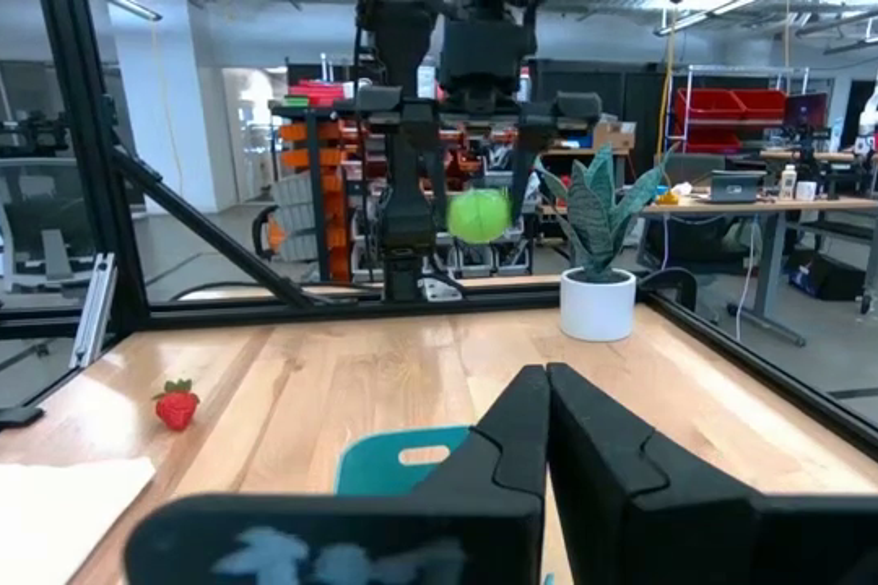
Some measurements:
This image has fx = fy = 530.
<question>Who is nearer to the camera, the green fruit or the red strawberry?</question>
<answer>The green fruit.</answer>
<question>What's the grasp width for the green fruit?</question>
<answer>Around 4.8 centimetres.</answer>
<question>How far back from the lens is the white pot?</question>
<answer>Around 64.8 centimetres.</answer>
